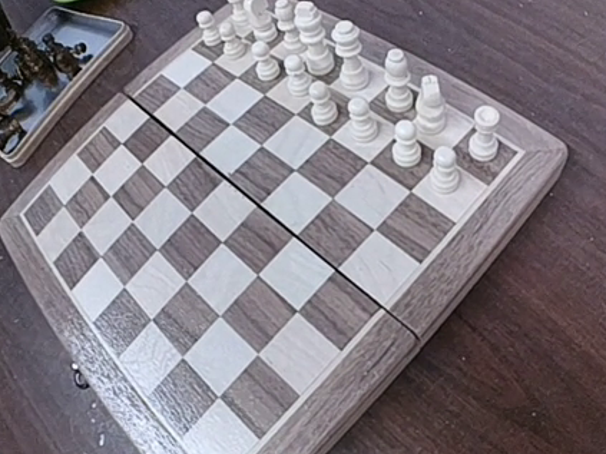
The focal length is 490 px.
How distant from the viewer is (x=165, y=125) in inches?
12.73

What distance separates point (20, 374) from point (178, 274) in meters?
0.154

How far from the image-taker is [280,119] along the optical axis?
0.988 feet

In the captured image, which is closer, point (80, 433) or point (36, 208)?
point (80, 433)

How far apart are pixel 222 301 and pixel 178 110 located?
0.147 m

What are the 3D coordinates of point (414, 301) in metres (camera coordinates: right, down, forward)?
(0.054, 0.036, 0.229)

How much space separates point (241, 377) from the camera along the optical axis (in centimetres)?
23.3

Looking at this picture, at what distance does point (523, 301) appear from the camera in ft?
0.787

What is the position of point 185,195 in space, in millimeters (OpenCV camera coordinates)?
(-72, -20, 291)

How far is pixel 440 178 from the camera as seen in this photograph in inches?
9.62

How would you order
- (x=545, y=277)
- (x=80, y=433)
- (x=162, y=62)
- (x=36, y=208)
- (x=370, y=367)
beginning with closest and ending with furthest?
1. (x=370, y=367)
2. (x=545, y=277)
3. (x=80, y=433)
4. (x=36, y=208)
5. (x=162, y=62)

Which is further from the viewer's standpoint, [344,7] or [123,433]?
[344,7]

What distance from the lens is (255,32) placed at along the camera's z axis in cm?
33.5

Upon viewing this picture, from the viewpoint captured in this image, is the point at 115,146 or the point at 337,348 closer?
the point at 337,348

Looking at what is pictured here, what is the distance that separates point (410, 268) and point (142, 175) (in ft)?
0.600

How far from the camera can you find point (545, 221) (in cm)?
25.7

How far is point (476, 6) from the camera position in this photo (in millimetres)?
348

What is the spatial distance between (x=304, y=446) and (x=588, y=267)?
18.1cm

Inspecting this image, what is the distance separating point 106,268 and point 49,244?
0.197 ft

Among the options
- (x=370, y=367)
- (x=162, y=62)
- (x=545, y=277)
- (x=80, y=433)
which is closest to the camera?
(x=370, y=367)

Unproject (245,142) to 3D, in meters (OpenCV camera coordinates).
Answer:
(-0.036, -0.052, 0.298)

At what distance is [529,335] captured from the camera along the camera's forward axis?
23.1cm

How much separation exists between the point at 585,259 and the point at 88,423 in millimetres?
314
